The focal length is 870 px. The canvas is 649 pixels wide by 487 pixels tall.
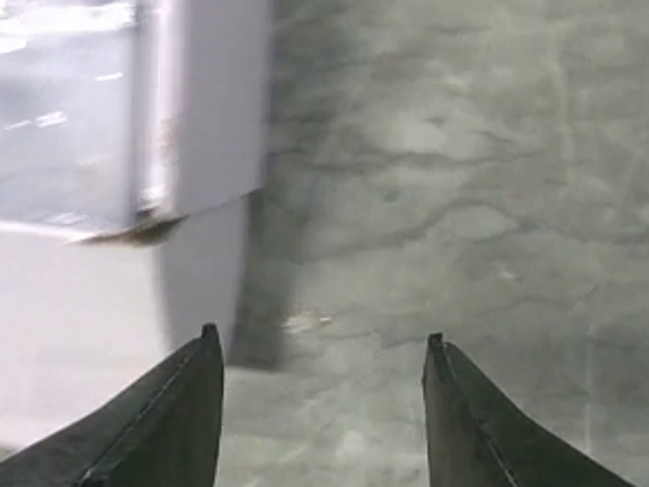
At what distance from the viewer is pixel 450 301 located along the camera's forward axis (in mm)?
202

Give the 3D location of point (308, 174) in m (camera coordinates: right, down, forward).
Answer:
(-0.004, -0.016, 0.204)

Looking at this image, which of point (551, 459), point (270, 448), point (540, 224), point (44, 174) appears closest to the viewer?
point (551, 459)

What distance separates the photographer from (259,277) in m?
0.211

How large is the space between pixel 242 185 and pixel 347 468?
77 mm

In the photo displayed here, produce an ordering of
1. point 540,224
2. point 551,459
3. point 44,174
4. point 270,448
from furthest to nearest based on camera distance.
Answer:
point 270,448 → point 540,224 → point 44,174 → point 551,459

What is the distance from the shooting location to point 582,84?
18.8 cm

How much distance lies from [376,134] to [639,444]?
0.095 m

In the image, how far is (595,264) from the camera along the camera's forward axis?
0.636 ft

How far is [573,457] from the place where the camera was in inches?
3.62

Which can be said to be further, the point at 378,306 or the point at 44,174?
the point at 378,306

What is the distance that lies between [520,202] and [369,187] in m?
0.035

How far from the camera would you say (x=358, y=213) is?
0.203m

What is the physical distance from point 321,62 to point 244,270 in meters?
0.053

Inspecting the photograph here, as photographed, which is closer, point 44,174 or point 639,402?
point 44,174

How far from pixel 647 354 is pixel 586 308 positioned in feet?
0.058

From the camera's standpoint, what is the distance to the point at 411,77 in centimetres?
19.5

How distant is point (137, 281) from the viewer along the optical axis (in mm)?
153

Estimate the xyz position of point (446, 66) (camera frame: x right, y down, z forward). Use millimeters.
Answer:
(27, -39, 193)

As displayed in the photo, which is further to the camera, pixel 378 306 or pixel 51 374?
pixel 378 306

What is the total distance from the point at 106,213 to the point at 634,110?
0.374 feet

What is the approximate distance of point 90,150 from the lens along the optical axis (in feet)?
0.488

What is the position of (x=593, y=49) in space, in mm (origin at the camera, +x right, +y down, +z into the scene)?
(58, -42, 186)
